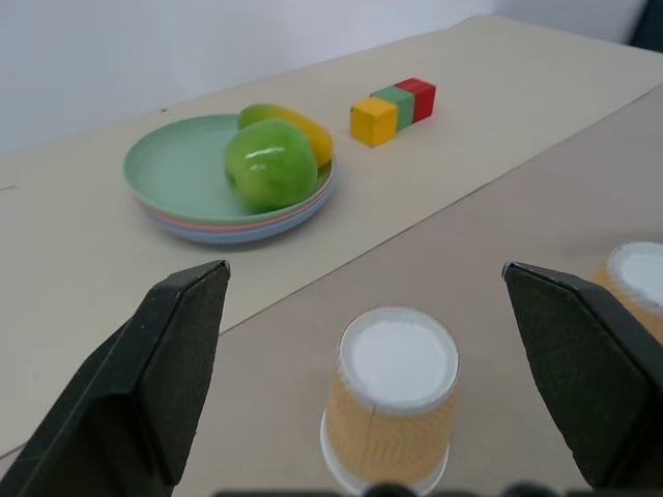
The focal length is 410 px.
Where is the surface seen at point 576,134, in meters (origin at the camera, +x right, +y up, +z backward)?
(0.295, 0.144, -0.491)

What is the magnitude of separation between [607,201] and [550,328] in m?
0.385

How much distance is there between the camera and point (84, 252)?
35.6 centimetres

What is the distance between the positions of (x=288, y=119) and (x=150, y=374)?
360mm

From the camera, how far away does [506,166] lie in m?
0.442

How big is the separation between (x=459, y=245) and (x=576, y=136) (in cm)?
26.7

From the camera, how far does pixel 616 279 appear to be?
8.19 inches

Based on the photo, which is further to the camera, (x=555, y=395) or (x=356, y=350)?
(x=356, y=350)

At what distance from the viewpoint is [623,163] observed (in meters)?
0.440

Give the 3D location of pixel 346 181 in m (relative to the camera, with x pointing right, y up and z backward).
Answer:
(0.014, 0.074, -0.426)

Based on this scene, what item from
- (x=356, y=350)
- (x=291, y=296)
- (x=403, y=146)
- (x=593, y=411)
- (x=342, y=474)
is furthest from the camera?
(x=403, y=146)

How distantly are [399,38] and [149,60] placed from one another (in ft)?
1.563

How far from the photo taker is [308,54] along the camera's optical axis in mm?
682

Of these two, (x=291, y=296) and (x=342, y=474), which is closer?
(x=342, y=474)

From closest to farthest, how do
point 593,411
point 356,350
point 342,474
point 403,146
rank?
point 593,411, point 356,350, point 342,474, point 403,146

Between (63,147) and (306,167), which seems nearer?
(306,167)

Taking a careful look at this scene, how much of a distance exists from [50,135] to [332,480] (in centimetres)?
53.8

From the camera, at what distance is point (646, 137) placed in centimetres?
48.1

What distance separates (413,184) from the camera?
0.420 m

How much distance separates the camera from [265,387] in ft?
0.849

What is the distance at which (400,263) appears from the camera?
33.8 cm

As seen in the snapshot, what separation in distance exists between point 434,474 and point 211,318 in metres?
0.174

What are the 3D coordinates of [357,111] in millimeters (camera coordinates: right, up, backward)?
(29, 162, -467)
